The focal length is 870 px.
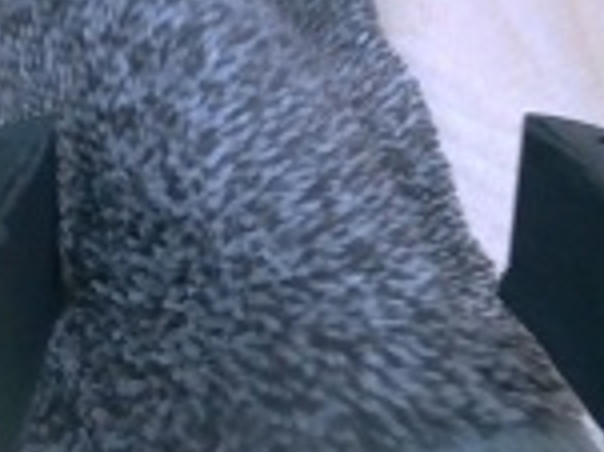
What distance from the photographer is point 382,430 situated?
78 millimetres

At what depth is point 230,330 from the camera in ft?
0.277

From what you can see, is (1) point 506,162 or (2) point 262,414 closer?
(2) point 262,414

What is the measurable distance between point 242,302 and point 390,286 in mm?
14

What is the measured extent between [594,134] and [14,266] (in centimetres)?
5.8

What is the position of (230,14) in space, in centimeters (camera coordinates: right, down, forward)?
(-0.8, -2.4, 9.5)

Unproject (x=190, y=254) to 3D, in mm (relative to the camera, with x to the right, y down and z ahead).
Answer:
(-11, 3, 87)

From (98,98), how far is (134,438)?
35 millimetres

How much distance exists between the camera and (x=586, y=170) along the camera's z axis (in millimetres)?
84

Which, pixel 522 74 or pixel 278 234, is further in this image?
pixel 522 74

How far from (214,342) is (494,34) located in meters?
0.090

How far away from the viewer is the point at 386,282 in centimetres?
8.5

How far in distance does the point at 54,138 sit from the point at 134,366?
0.024 meters

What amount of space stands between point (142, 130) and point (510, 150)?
0.075 m

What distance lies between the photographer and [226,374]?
83 mm

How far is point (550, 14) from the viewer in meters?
0.152

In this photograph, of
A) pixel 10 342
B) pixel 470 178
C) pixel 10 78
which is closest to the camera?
pixel 10 342

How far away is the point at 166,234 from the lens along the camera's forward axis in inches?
3.48

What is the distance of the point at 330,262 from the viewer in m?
0.085

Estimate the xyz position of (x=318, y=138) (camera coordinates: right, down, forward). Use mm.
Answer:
(1, -9, 91)

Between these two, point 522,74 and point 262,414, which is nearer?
point 262,414

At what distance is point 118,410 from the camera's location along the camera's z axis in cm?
8.6

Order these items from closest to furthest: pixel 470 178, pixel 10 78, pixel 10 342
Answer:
1. pixel 10 342
2. pixel 10 78
3. pixel 470 178
